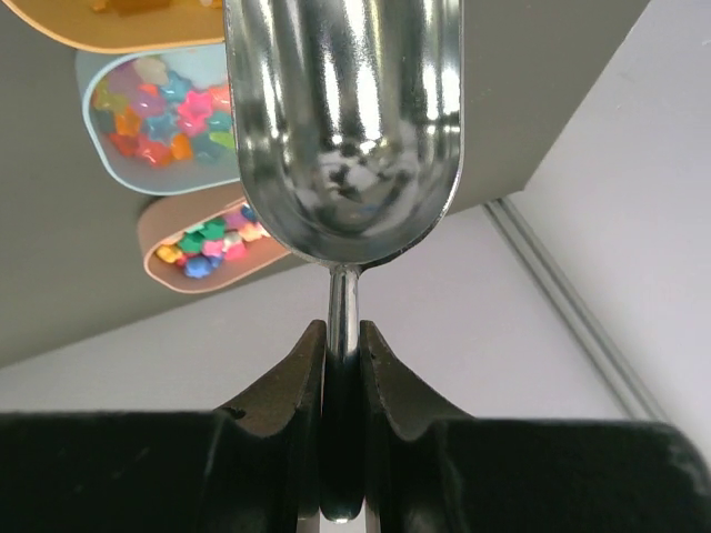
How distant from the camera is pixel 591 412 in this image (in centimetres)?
53.9

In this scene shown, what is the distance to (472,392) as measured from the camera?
21.16 inches

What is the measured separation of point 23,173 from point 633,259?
0.576m

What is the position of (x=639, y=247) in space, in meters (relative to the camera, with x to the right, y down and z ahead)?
(0.319, -0.026, 0.483)

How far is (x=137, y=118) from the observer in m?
0.253

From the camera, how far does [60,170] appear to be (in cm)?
28.2

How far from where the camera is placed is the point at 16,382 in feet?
1.589

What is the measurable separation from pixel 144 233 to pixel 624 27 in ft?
1.535

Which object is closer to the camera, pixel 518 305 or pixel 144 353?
pixel 144 353

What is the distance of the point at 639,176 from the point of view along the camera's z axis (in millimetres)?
457

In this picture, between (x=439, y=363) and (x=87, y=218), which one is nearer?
(x=87, y=218)

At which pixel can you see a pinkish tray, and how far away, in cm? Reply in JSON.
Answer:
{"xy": [212, 253], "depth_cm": 38.8}

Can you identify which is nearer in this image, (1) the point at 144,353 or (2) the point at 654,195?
(2) the point at 654,195

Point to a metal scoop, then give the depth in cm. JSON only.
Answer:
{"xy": [346, 123], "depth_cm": 9.9}

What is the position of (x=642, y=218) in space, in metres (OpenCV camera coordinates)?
(0.312, -0.057, 0.468)

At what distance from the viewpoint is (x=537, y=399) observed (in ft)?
1.774

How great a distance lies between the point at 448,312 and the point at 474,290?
54mm

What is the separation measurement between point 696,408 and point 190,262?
55.9 centimetres

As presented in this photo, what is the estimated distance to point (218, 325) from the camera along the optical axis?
53.9cm
